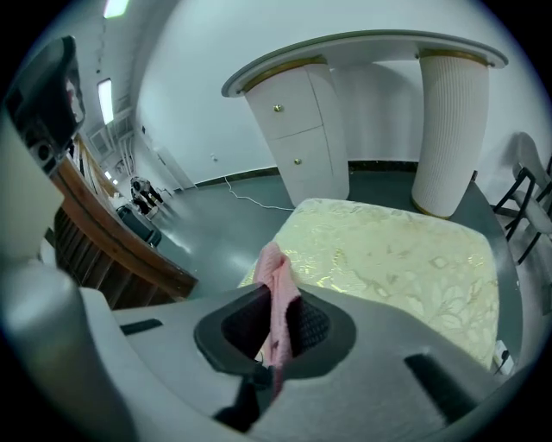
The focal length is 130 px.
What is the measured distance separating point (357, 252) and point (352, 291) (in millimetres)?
46

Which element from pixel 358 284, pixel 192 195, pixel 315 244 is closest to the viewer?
pixel 358 284

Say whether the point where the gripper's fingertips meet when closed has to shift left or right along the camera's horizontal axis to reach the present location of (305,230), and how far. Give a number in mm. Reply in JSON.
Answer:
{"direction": "right", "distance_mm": 51}

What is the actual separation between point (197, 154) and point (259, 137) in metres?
1.22

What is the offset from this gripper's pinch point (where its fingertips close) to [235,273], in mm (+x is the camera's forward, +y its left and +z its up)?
(607, 240, -285)

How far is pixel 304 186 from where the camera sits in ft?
2.10

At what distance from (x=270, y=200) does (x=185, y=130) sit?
1674 mm

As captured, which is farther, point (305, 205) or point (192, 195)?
point (192, 195)

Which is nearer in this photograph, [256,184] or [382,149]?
[382,149]

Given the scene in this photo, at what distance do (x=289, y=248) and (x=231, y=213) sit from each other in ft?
3.62

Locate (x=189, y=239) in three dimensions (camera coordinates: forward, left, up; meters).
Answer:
(1.195, 0.912, -0.242)

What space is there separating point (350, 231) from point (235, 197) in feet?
4.52

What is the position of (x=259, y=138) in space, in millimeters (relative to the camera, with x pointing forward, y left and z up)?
(1134, 167, 751)

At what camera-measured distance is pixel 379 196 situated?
68.4 centimetres

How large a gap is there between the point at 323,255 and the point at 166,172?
14.069ft

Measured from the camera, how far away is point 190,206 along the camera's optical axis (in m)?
1.88

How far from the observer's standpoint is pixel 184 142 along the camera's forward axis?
63.38 inches

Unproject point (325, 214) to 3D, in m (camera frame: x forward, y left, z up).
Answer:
(0.197, -0.078, 0.003)

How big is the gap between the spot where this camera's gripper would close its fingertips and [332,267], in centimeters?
7.8

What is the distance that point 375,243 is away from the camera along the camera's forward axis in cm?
13.3

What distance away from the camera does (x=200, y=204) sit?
1739mm

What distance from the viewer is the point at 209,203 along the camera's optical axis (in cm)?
161.1

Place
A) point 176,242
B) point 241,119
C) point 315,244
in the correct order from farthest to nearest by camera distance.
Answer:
1. point 176,242
2. point 241,119
3. point 315,244

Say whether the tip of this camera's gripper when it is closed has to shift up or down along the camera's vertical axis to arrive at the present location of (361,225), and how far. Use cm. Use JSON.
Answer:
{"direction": "up", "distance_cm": 4.0}

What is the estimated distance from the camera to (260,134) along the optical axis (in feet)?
3.58

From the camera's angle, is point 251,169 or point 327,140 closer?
point 327,140

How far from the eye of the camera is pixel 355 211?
6.99 inches
